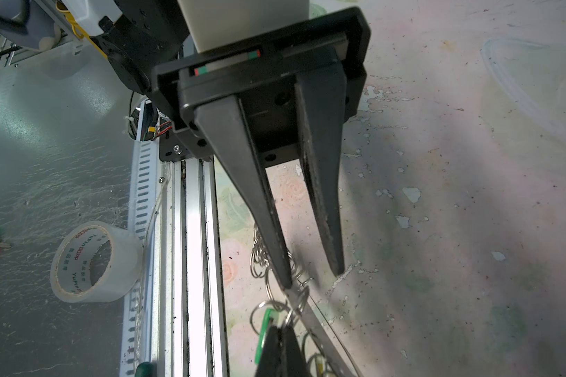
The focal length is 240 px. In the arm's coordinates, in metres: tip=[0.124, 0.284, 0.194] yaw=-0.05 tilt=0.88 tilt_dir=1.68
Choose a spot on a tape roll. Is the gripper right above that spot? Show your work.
Tape roll: pixel (93, 262)
Where the gripper would land: (306, 320)
Gap right in the image ≈ -0.298 m
Gap up in the image ≈ 0.069 m
Image right, in the arm's axes = (cos(yaw), sin(yaw)) = (cos(-0.05), sin(-0.05)) = (0.999, -0.050)
Image up, in the arm's axes = (-sin(yaw), cos(yaw)) = (0.050, 0.999)
Move = gap right × image right + gap up × image up = -0.298 × (0.999, -0.050) + 0.069 × (0.050, 0.999) = (-0.294, 0.084) m
Goal = tip + move = (0.124, 0.284) + (-0.294, 0.084) = (-0.170, 0.368) m
Length of the move = √((-0.294)² + 0.084²) = 0.306 m
Lined up (within 0.02 m)? 0.306 ≥ 0.02, so no
